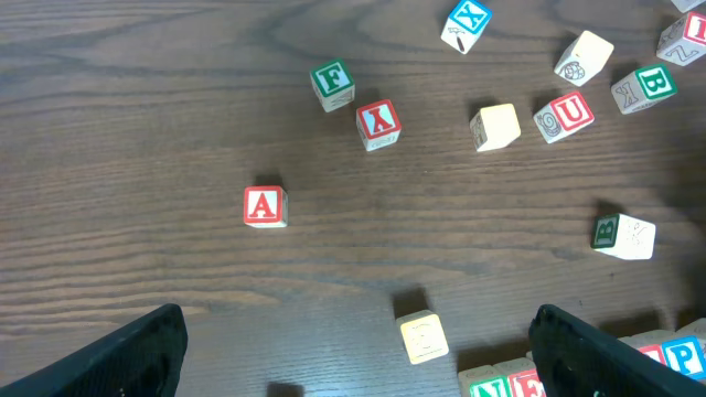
**If the gripper shifted slightly left, as seen from its camera, would its distance to the yellow-faced cube at <420, 324> become larger or smaller?**
larger

**Relative to the yellow-faced cube at <420, 324>, does the gripper go toward or away from it when sliding slightly right in the camera's view?**
toward

